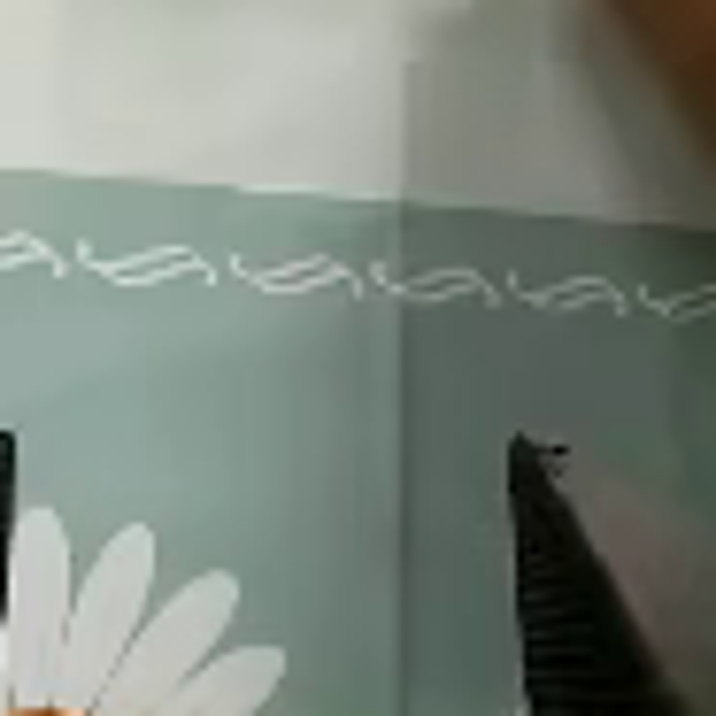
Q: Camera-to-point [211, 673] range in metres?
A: 0.397
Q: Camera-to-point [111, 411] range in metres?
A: 0.393
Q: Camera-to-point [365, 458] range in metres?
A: 0.416
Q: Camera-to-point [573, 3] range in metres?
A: 0.446
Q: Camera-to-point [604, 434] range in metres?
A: 0.440
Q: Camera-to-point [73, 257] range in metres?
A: 0.392
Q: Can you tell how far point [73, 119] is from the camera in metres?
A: 0.394
